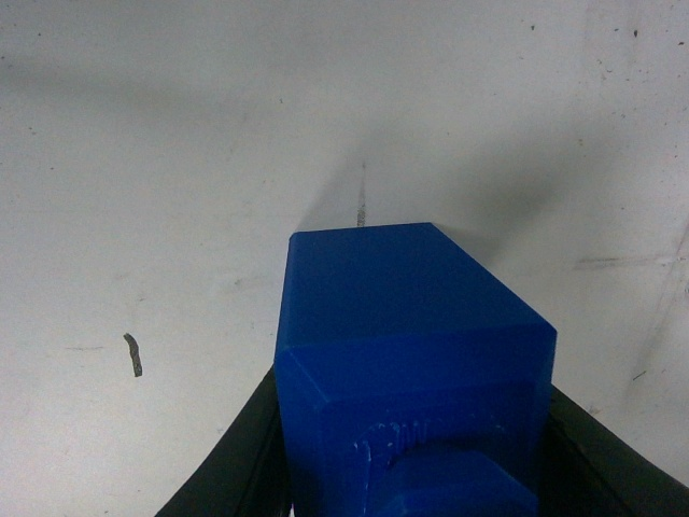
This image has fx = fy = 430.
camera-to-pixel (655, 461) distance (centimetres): 19
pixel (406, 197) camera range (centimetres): 13
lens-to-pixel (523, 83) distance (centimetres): 13
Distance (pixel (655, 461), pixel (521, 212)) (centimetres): 14
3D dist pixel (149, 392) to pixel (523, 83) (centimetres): 15
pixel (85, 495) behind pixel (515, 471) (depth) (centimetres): 8
